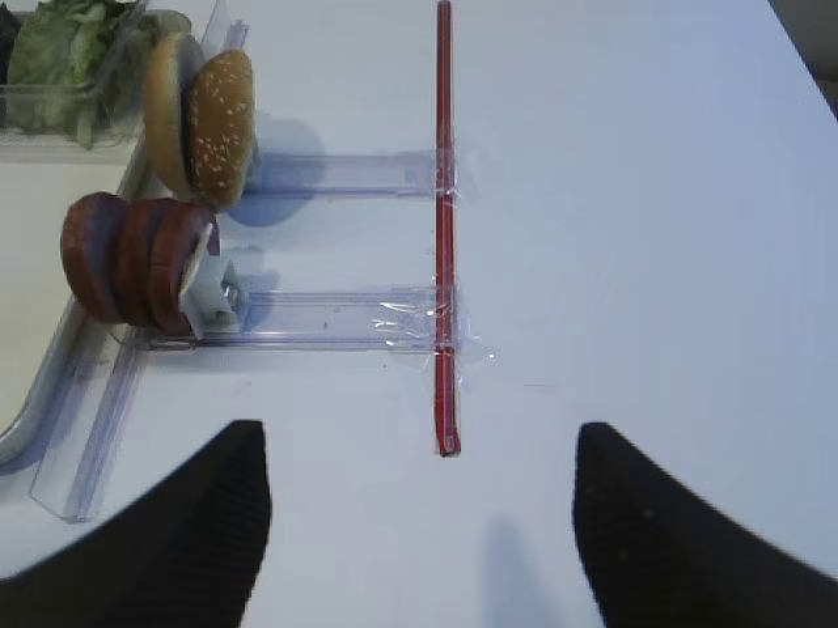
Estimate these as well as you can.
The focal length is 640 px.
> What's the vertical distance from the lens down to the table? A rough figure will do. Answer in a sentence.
The camera is at 29 centimetres.
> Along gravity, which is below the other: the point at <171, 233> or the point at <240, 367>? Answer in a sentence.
It's the point at <240, 367>.
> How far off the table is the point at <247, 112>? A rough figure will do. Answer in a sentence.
Its height is 8 centimetres.
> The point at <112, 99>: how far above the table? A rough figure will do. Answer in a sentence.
Its height is 2 centimetres.
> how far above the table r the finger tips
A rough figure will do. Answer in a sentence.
The tips are 17 centimetres up.
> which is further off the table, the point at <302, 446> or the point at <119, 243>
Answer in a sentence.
The point at <119, 243> is higher.
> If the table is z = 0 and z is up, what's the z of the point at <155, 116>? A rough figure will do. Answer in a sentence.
It's 7 centimetres up.
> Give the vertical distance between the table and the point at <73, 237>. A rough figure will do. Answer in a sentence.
Its height is 7 centimetres.
